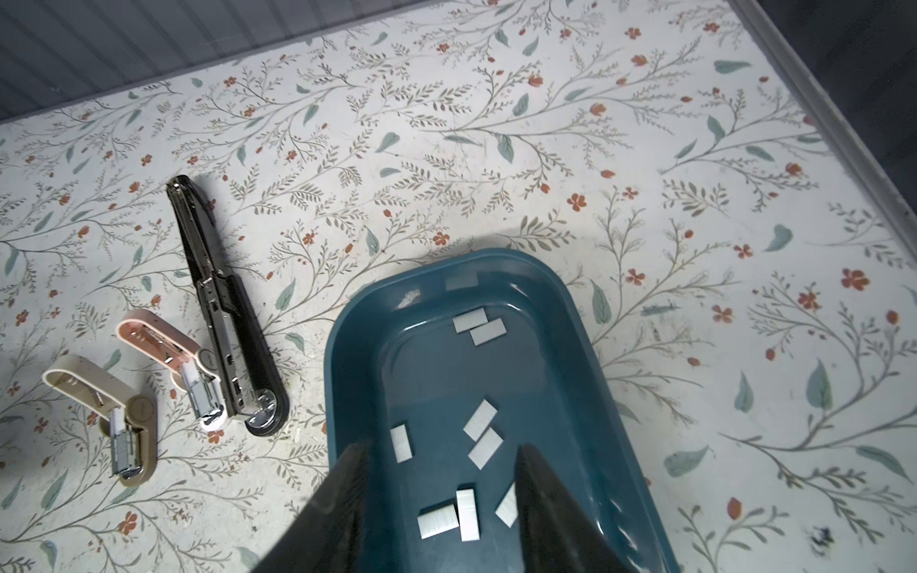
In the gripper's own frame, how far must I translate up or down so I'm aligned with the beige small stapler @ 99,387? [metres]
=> 0.102m down
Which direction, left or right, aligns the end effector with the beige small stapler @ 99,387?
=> left
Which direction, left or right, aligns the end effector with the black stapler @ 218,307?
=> left
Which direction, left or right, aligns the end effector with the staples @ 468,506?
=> right
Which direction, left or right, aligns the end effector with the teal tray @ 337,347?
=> left
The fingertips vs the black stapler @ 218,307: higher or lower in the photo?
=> lower
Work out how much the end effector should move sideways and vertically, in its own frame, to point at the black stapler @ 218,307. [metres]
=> 0.195m left, 0.063m down
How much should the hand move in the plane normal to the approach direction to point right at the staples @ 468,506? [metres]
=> 0.020m right, 0.140m down
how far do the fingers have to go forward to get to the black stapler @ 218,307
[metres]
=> 0.186m
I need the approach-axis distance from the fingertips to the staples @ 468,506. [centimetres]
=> 6.8cm
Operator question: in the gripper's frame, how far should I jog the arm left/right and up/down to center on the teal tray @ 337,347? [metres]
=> 0.068m left, 0.049m down
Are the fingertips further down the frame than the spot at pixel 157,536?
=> no
